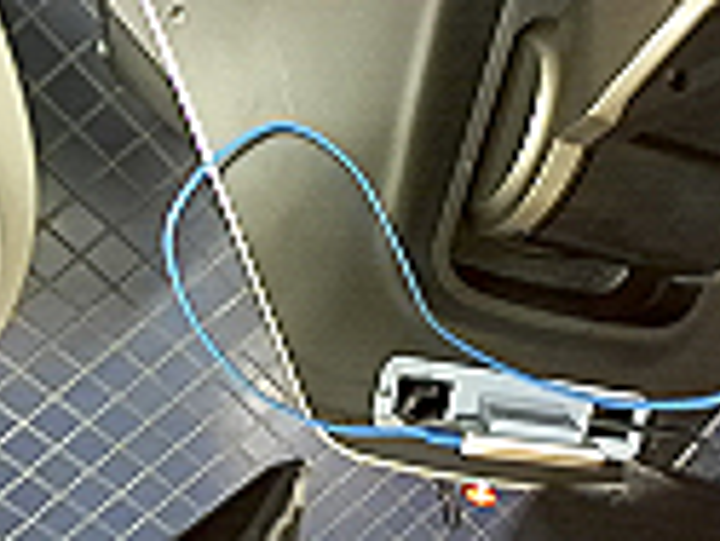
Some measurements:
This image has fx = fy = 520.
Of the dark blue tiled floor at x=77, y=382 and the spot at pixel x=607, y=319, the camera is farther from the dark blue tiled floor at x=77, y=382.
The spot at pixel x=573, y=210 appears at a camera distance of 27.7 centimeters.
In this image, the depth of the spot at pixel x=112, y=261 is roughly 64.9 centimeters.
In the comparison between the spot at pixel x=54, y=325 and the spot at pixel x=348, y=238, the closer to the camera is the spot at pixel x=348, y=238.
